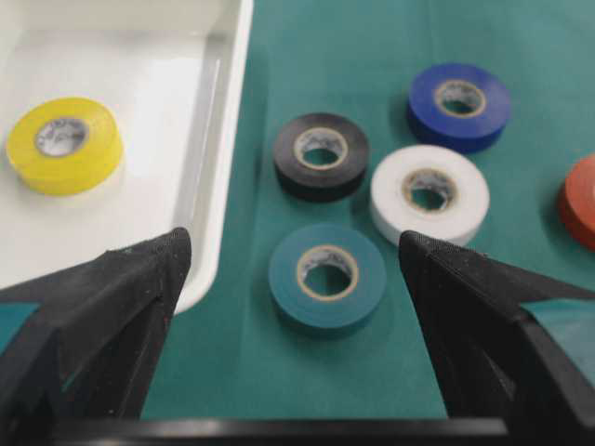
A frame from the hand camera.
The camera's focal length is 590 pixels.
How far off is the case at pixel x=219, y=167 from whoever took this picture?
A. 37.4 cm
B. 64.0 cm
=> A. 37.4 cm
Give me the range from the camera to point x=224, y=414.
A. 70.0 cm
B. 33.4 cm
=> B. 33.4 cm
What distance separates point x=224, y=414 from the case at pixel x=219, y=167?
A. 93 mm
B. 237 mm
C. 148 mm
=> C. 148 mm
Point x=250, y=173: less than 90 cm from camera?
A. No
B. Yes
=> B. Yes
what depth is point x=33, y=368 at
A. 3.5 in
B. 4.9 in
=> A. 3.5 in
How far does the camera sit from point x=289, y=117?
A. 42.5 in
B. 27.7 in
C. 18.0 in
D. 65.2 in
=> C. 18.0 in
